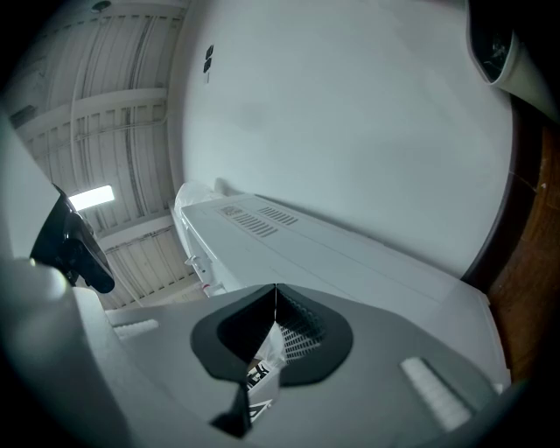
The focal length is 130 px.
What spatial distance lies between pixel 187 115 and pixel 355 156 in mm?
1464

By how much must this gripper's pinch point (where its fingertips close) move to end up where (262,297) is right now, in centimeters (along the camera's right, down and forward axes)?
(-0.4, 0.1, -2.1)

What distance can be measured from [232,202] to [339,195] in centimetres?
31.6

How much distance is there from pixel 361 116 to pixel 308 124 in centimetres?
13.7

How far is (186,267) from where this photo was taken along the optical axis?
2595 millimetres

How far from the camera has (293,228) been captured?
287 millimetres

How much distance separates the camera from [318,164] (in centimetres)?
31.7

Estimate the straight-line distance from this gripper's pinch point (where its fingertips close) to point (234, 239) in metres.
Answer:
0.149

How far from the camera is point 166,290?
7.291 ft

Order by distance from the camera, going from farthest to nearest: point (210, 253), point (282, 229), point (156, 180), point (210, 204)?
point (156, 180)
point (210, 204)
point (282, 229)
point (210, 253)

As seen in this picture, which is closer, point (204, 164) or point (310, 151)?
point (310, 151)

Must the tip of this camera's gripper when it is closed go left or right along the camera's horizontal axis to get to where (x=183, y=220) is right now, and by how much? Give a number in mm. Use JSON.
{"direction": "left", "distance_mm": 268}

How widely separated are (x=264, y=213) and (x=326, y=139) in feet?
0.804

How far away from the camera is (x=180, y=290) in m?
2.363

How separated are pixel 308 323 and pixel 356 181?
11.56 inches

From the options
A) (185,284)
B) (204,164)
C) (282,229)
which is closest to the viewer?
(282,229)

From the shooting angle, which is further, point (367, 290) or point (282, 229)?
point (282, 229)

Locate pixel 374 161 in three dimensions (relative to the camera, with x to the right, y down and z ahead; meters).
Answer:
(0.203, -0.122, 0.227)

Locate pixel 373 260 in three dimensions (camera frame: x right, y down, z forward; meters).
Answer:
(0.167, 0.070, 0.197)

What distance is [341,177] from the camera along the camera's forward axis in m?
0.286

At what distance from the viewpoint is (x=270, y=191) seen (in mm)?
459

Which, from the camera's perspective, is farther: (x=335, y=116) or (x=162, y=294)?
(x=162, y=294)

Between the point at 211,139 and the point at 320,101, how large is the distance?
26.59 inches

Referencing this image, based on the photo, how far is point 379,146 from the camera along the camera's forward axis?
0.699 feet

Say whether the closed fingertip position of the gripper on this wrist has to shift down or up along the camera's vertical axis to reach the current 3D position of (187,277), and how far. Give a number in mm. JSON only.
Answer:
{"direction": "down", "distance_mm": 1309}

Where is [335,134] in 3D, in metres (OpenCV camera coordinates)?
(0.137, -0.202, 0.266)

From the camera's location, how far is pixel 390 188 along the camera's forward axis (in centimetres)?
22.0
